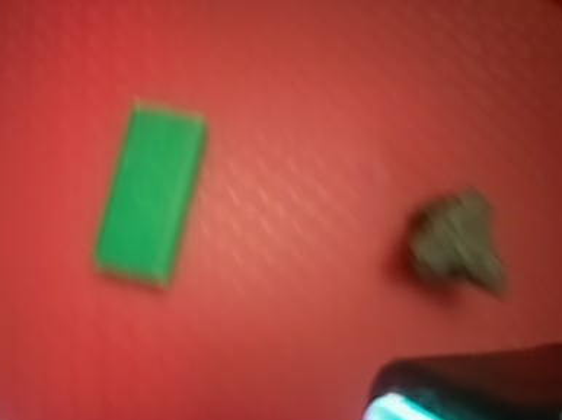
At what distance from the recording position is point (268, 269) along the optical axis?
0.196 meters

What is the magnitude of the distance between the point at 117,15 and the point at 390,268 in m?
0.159

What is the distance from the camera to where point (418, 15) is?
0.230m

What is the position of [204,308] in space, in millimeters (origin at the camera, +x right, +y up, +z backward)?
(-30, -39, -188)

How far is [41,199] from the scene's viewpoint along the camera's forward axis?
0.611 ft

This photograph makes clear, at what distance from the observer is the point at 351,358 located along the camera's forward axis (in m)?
0.193

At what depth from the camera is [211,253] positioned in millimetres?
193

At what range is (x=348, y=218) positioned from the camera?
0.205 meters

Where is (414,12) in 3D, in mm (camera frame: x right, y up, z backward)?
(59, 88, -230)

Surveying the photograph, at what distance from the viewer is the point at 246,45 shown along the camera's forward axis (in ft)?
0.699

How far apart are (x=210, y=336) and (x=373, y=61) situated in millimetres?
137

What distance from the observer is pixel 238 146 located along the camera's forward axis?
0.203 metres

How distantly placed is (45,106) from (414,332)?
17.9 centimetres

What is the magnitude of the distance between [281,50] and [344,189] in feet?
0.217

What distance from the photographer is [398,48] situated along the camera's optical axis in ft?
0.737

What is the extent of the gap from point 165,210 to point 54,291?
0.183 ft

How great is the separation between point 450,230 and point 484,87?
0.272 ft

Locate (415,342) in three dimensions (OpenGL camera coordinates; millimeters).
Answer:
(54, -53, -197)
